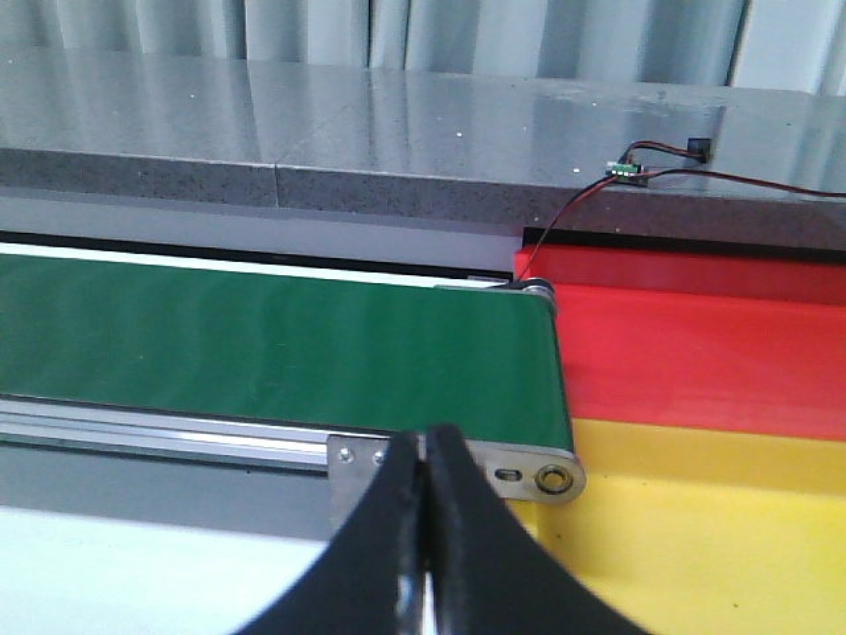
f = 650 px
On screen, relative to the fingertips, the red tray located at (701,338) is higher.
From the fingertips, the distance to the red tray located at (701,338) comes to 44.5 centimeters.
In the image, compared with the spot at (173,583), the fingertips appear higher.
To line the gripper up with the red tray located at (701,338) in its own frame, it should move 21.2 centimeters to the right and 13.2 centimeters down.
